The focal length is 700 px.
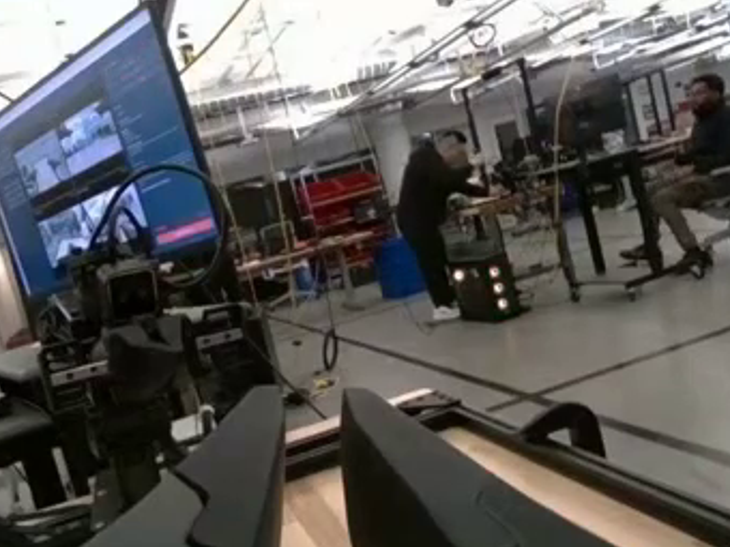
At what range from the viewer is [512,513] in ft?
0.224

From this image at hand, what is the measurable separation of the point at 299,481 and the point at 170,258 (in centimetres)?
60.4

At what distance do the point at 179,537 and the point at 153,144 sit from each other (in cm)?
119.9

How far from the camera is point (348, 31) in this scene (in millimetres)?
5517

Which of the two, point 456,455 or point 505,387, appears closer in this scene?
point 456,455

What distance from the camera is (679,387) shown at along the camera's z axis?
326.6 centimetres

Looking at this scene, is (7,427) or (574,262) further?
(574,262)

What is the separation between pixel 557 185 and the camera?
549.7cm

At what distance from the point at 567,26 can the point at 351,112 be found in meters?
1.741

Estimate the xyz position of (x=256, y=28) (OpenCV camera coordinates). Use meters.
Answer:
(-0.853, -1.889, 5.346)

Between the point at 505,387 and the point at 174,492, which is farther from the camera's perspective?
the point at 505,387

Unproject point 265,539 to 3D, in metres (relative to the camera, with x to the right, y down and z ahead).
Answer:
(-0.010, 0.026, 0.066)

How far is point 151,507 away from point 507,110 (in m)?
6.011

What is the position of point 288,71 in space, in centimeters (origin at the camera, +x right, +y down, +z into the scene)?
(-61.8, -158.2, 547.2)

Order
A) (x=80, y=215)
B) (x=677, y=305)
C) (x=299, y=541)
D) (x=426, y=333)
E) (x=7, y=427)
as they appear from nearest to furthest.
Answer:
(x=299, y=541) < (x=7, y=427) < (x=80, y=215) < (x=677, y=305) < (x=426, y=333)

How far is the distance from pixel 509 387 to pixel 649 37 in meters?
3.385

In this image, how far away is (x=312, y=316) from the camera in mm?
6192

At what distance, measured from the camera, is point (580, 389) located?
11.426 feet

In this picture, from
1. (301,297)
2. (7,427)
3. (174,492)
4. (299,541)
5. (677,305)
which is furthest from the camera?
(301,297)

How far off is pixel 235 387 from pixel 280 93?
5126 mm

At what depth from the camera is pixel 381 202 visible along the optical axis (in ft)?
19.351

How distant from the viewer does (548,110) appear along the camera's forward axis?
555.9 centimetres

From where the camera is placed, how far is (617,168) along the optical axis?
17.422 ft
